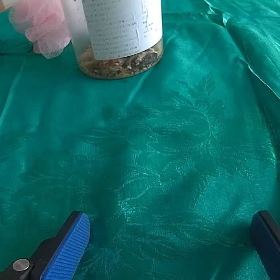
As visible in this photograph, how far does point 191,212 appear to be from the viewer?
0.12 m

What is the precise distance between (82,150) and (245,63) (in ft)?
0.51

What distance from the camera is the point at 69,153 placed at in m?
0.15

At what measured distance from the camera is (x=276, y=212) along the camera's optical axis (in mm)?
110

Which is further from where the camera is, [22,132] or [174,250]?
[22,132]

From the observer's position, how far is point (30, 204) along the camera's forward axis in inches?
5.24

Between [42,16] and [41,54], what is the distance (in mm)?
51

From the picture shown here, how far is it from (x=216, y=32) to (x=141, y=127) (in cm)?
15.6

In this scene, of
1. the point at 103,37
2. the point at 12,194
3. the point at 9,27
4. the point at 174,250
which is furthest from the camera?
the point at 9,27

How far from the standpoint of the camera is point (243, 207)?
0.12 meters

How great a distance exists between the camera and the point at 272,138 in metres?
0.14

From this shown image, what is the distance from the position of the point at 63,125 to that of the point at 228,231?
13.1 cm

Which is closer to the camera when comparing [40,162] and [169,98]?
[40,162]

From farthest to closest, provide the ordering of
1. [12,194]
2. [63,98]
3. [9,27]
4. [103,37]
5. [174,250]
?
[9,27] > [63,98] > [103,37] > [12,194] > [174,250]

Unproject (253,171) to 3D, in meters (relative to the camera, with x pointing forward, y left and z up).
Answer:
(0.129, -0.065, -0.018)

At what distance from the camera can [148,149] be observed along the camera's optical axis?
149 mm

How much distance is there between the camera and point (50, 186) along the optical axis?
0.14m

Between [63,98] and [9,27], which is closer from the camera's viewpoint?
[63,98]

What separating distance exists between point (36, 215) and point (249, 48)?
9.14 inches

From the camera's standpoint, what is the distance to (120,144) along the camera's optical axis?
154 mm

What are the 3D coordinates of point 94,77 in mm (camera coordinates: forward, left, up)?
(205, 40, 54)

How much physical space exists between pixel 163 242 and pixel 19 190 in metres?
0.10

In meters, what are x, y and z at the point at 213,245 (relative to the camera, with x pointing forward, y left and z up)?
(0.106, -0.035, -0.051)
